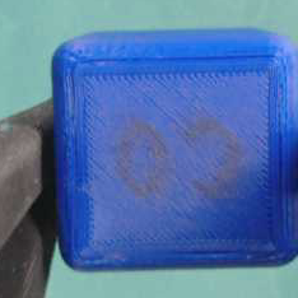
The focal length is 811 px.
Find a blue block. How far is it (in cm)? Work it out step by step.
Location: (176, 149)
Endpoints: (175, 30), (180, 267)
Size in pixels = √((180 − 175)² + (267 − 30)²) = 237 px
Actual size ≈ 3.9 cm
Depth = focal length × actual size / size in pixels = 811 × 3.9 / 237 = 13.3 cm
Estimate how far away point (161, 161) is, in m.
0.132
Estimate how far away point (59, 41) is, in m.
0.304
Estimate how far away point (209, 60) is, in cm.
13.2
